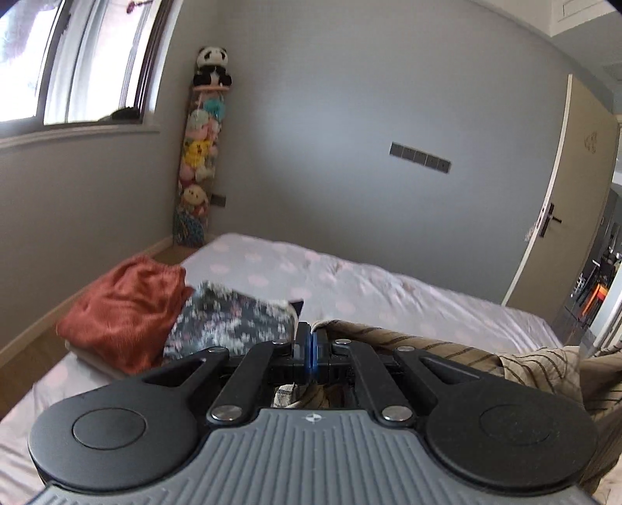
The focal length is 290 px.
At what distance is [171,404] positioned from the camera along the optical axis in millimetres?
59

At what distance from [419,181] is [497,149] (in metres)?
0.65

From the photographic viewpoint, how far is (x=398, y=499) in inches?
1.40

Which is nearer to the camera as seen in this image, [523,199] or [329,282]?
[329,282]

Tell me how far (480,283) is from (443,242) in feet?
1.51

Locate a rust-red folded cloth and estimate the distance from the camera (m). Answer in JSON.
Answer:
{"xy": [124, 307], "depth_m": 0.493}

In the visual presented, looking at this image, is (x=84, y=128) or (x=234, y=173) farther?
(x=234, y=173)

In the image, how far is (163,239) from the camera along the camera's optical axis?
189.0 cm

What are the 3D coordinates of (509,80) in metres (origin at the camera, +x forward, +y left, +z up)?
(1.397, -1.417, 1.291)

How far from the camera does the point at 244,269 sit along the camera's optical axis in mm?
1035

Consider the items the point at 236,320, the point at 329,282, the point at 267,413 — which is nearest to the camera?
the point at 267,413

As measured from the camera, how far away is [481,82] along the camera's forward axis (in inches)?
57.71

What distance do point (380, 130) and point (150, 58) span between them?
1548 millimetres

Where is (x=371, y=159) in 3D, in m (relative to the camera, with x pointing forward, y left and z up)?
(1.829, -0.399, 0.678)

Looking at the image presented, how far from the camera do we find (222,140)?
74.39 inches

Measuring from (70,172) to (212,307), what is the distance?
1.08 meters

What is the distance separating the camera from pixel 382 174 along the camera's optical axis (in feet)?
6.09

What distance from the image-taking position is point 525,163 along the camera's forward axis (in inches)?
62.64
